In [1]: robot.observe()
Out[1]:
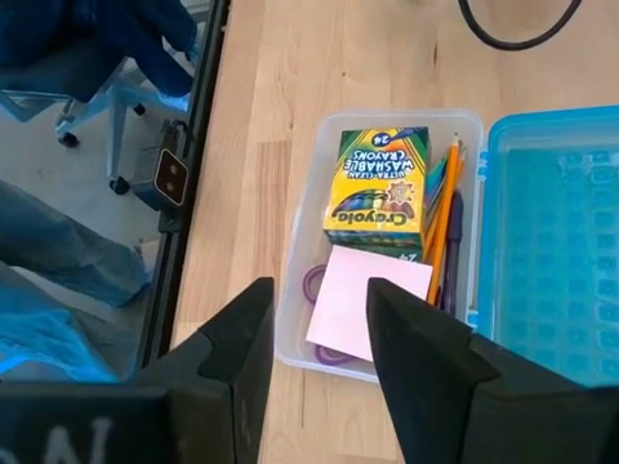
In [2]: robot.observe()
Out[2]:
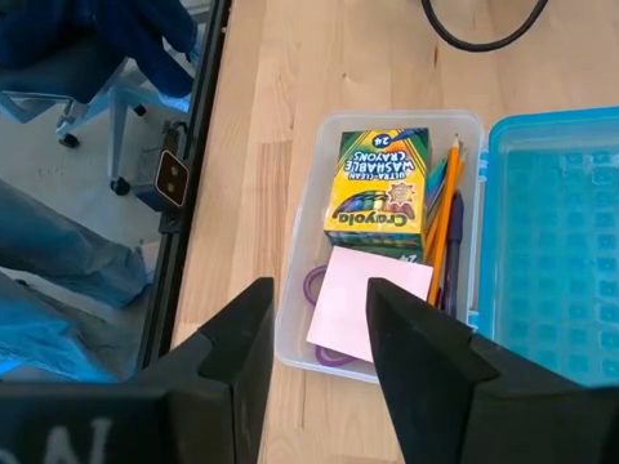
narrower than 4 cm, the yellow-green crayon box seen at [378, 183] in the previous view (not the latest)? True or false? False.
